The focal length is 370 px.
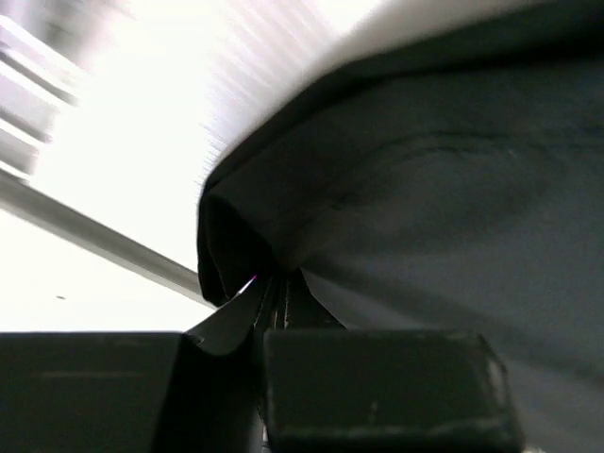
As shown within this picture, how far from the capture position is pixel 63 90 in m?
0.115

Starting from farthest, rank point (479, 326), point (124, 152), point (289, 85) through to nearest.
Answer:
point (479, 326), point (124, 152), point (289, 85)

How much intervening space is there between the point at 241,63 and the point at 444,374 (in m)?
0.072

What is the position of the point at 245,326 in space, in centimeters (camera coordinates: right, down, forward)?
(-1.1, 2.1, 8.3)

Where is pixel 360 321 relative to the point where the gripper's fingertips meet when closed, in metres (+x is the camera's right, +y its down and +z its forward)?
(0.034, 0.023, 0.013)

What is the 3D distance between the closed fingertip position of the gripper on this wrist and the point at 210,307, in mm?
65

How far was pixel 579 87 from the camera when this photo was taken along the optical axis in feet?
0.258

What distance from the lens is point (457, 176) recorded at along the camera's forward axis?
102mm

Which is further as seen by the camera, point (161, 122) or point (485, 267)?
point (485, 267)

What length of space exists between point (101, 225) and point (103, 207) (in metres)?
0.026

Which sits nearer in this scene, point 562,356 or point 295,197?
point 295,197

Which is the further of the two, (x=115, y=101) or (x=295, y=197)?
(x=295, y=197)

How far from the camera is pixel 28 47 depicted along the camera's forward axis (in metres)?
0.094

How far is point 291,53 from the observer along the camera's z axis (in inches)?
2.95

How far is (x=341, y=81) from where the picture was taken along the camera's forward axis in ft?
0.278

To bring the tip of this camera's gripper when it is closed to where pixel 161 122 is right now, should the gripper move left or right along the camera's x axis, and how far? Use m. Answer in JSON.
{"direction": "left", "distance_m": 0.030}

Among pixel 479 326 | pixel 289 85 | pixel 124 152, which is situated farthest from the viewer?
pixel 479 326

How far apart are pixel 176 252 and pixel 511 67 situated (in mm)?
133

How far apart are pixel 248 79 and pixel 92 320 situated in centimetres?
22.7

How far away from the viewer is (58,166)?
12.2 cm

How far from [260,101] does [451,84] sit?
45 millimetres

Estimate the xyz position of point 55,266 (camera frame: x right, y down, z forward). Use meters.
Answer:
(-0.120, 0.018, 0.183)

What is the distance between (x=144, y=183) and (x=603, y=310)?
0.165 metres

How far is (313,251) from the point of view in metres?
0.137

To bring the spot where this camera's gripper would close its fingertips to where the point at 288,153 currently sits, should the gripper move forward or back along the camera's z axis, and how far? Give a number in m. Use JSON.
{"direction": "back", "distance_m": 0.041}

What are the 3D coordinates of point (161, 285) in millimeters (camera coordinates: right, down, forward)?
(-66, 27, 183)

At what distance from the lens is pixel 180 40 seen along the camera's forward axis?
3.04 inches
